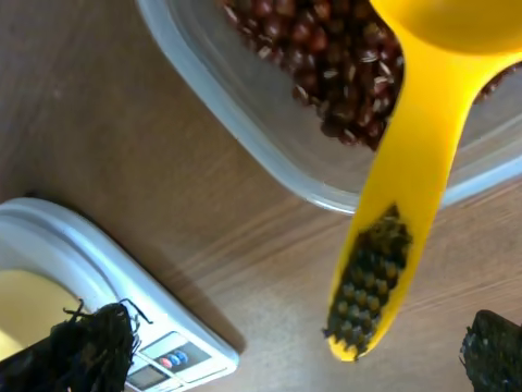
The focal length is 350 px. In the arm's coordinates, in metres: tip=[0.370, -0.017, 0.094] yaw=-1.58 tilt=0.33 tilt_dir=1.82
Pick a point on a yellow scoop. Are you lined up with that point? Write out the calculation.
Yellow scoop: at (464, 37)
Going straight down, the gripper lands at: (321, 280)
Offset right in the image ≈ 0.028 m
Offset up in the image ≈ 0.069 m
Image right, in the arm's axes = (cos(yaw), sin(yaw)) = (cos(-1.58), sin(-1.58)) = (-0.009, -1.000)
Image up, in the arm's axes = (-sin(yaw), cos(yaw)) = (1.000, -0.009)
Move = offset right · image right + offset up · image up = 0.028 · (-0.009, -1.000) + 0.069 · (1.000, -0.009) = (0.069, -0.029) m
Target = tip + move = (0.370, -0.017) + (0.069, -0.029) = (0.439, -0.046) m
Length of the move = √(0.069² + (-0.029)²) = 0.075 m
Lined up (within 0.02 m)? 0.075 ≥ 0.02, so no
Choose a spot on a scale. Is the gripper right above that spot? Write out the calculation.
Scale: at (32, 237)
Going straight down, the gripper lands at: (321, 280)
Offset right in the image ≈ -0.220 m
Offset up in the image ≈ -0.068 m, ignoring height (the point only appears above the landing spot because of the viewpoint)
Image right, in the arm's axes = (cos(yaw), sin(yaw)) = (cos(-1.58), sin(-1.58)) = (-0.009, -1.000)
Image up, in the arm's axes = (-sin(yaw), cos(yaw)) = (1.000, -0.009)
Move = offset right · image right + offset up · image up = -0.220 · (-0.009, -1.000) + (-0.068) · (1.000, -0.009) = (-0.066, 0.221) m
Target = tip + move = (0.370, -0.017) + (-0.066, 0.221) = (0.304, 0.204) m
Length of the move = √((-0.066)² + 0.221²) = 0.231 m
Lined up (within 0.02 m)? 0.231 ≥ 0.02, so no
